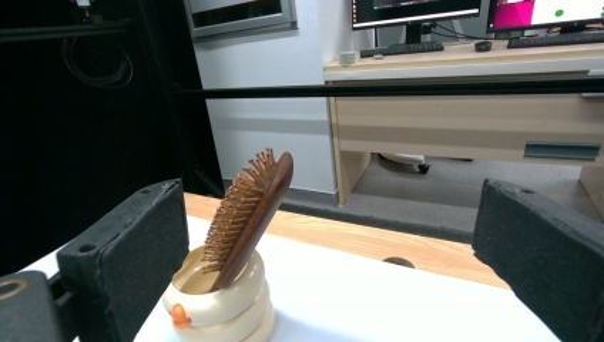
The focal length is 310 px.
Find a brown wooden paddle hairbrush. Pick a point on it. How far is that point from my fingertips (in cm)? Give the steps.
Where the fingertips would meet: pixel (325, 188), depth ≈ 11.2 cm
Brown wooden paddle hairbrush: pixel (250, 203), depth ≈ 23.8 cm
Ahead = object depth - fingertip depth = 23.8 - 11.2 = 12.6 cm
Right of the fingertips ≈ -4.8 cm
Down from the fingertips ≈ 1.8 cm
Straight-line distance = sqrt(ahead^2 + right^2 + down^2) = sqrt(12.6^2 + (-4.8)^2 + 1.8^2) = 13.6 cm
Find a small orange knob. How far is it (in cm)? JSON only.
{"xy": [181, 321], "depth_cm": 26.8}
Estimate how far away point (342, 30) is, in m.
1.543
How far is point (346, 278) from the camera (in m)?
0.402
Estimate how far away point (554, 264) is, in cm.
6.9
